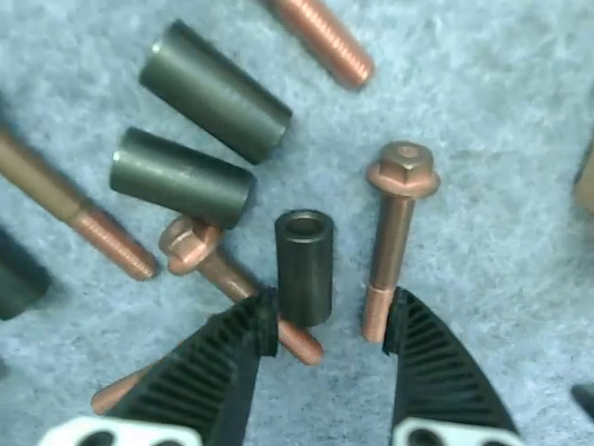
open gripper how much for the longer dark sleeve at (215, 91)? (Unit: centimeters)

about 1.7 cm

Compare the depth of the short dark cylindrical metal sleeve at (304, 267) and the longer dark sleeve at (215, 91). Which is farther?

the short dark cylindrical metal sleeve

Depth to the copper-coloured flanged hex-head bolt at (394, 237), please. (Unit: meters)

about 0.126 m

